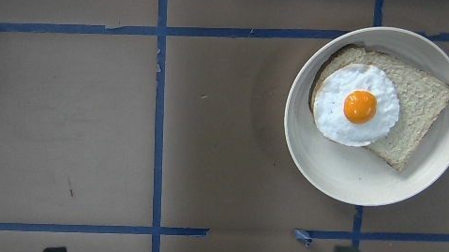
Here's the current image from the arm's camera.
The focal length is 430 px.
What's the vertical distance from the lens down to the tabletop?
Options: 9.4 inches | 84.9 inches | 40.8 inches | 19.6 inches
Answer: 19.6 inches
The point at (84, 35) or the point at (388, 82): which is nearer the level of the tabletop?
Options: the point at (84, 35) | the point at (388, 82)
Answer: the point at (84, 35)
